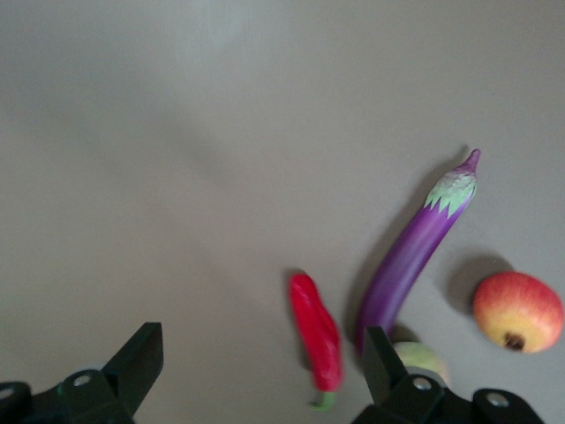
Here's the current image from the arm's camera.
From the gripper's fingertips, what is the position of the purple eggplant, in m? Axes: x right, y down, z forward. (0.137, -0.018, 0.190)
Please report the offset of the red chilli from the fingertips as a signed x, y, z triple in m along the camera axes x right, y down, z forward. (0.044, 0.057, 0.205)
